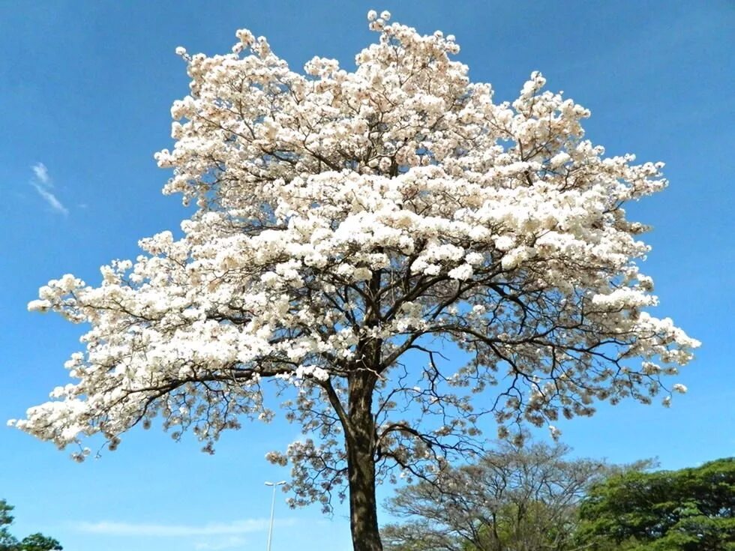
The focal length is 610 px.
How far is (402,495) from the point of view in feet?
77.0

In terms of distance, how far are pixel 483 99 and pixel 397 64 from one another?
162cm

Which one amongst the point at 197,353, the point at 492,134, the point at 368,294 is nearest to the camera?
the point at 197,353

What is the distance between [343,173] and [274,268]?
151cm

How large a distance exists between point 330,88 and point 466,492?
903cm

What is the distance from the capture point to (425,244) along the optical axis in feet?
24.0

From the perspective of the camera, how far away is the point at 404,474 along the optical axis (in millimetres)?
9648

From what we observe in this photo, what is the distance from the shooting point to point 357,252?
22.4 feet

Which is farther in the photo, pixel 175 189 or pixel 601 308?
pixel 175 189

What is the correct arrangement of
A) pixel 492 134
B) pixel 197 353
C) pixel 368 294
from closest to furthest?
pixel 197 353 → pixel 368 294 → pixel 492 134

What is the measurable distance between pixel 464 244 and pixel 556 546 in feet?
68.7

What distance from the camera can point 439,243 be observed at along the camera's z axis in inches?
275

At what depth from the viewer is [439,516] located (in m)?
22.5

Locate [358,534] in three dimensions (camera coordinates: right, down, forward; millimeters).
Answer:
(-111, 3338, 7820)

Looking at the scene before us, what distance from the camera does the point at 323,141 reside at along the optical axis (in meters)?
8.97

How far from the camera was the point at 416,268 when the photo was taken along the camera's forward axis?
669 cm

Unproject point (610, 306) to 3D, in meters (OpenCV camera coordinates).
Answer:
(2.94, 0.38, 7.31)

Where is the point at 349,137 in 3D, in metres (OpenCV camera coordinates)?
(-0.27, -2.04, 8.95)

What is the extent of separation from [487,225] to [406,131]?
292 cm

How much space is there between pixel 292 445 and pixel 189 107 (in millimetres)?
5819

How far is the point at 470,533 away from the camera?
23.0 meters

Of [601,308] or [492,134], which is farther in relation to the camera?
[492,134]

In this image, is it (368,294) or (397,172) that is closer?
(368,294)
